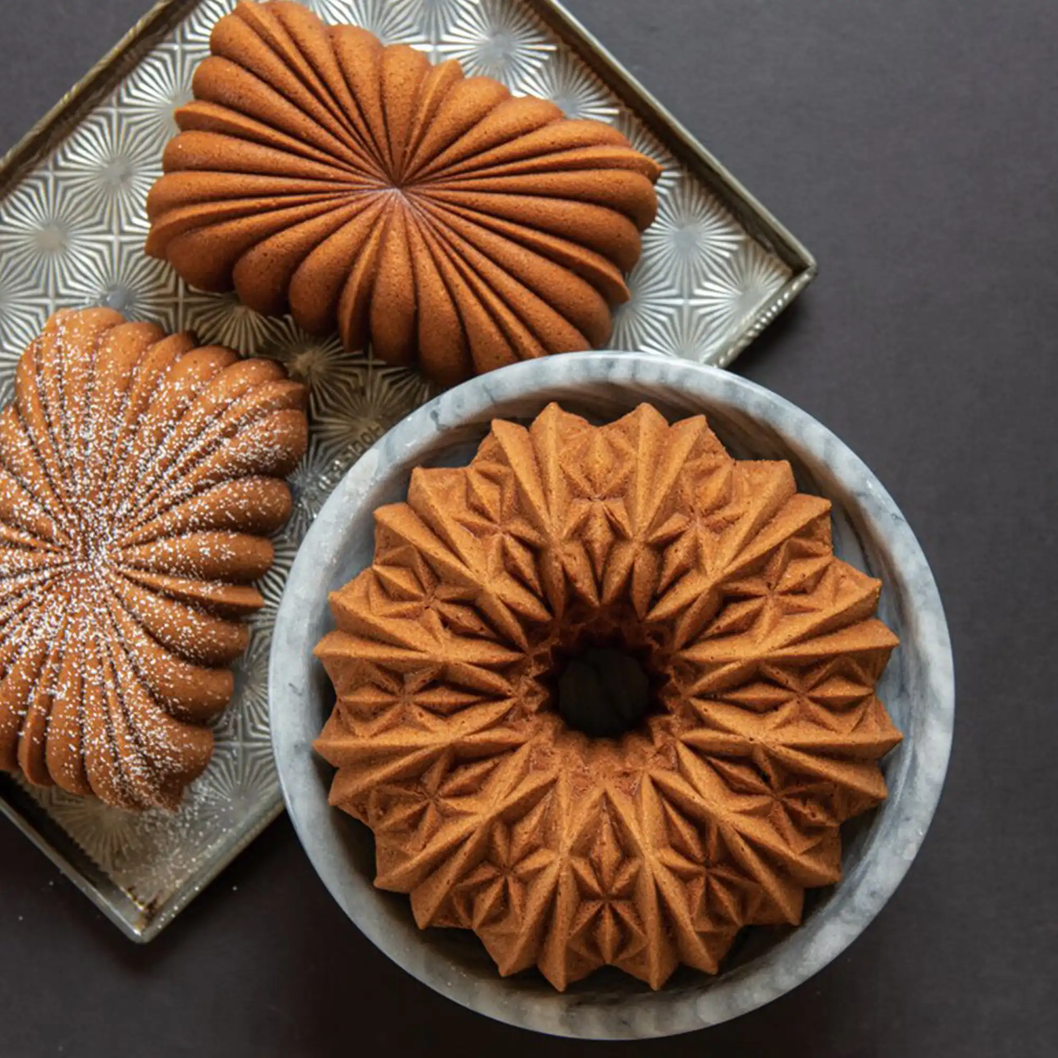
Need depth of the round marble dish from the camera. Tell me briefly.
About 87.4 centimeters.
How long would a straight line from the round marble dish at (x=850, y=537) to the golden brown cake crust at (x=650, y=786) be? Tell me briefly.
Close to 15.1 centimeters.
How far does the golden brown cake crust at (x=650, y=786) lie from the point of view of this shot? Answer in a sentence.
It's 80.6 centimeters away.
